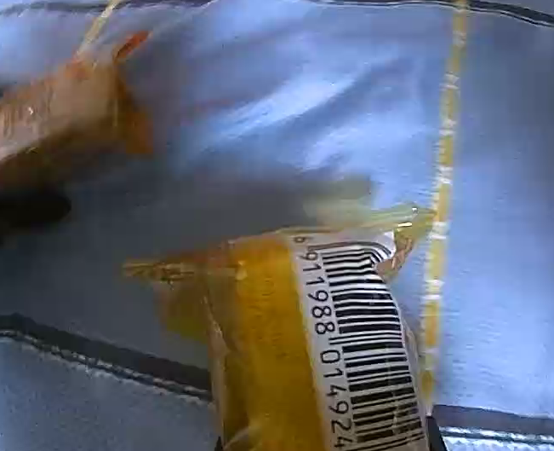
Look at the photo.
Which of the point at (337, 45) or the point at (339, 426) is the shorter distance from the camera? the point at (339, 426)
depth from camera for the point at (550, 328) 12.0 centimeters
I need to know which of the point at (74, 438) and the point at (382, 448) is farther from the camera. the point at (74, 438)
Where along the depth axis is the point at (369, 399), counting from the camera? 9.4 centimeters
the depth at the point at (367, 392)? 9.4 centimeters
